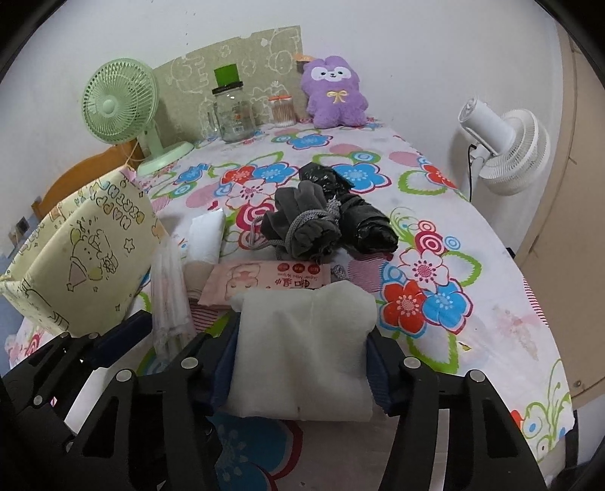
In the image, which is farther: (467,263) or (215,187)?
(215,187)

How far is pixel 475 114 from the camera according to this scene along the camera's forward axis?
35.8 cm

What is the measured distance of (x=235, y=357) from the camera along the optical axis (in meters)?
0.092

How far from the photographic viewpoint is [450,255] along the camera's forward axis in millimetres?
159

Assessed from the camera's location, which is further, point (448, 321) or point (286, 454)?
point (448, 321)

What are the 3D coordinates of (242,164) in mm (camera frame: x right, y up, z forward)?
(-93, 154, 348)

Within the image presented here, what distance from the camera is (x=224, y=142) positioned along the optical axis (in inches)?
19.12

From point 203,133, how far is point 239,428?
709 millimetres

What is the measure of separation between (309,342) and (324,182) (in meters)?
0.130

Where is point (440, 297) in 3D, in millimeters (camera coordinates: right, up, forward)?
(93, -26, 134)

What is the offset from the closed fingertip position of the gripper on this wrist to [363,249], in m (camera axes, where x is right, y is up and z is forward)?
(0.042, 0.043, 0.025)

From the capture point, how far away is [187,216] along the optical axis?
0.841 ft

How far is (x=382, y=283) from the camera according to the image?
0.499ft

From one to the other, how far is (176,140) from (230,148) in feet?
0.994

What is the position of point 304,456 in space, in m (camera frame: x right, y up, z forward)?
(0.002, -0.097, 0.084)

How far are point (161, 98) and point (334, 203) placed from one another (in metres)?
0.687

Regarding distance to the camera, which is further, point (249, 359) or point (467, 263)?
point (467, 263)

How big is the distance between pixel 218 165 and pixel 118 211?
249mm

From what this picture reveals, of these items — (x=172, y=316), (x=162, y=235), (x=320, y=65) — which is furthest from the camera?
(x=320, y=65)

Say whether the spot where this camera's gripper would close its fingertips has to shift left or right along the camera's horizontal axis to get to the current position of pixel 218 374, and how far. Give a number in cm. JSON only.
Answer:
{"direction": "left", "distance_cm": 3.0}

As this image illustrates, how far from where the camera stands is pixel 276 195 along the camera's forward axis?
0.173m

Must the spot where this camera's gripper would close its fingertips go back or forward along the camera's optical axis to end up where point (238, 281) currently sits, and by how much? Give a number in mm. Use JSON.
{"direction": "forward", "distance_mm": 30}

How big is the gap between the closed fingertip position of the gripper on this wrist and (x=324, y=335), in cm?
3.2

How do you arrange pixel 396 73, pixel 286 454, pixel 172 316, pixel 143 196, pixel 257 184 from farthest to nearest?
pixel 396 73 > pixel 257 184 > pixel 143 196 > pixel 172 316 > pixel 286 454

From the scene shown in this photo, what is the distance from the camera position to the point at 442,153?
1.964 ft

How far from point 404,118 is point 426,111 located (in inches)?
3.17

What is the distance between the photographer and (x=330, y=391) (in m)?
0.086
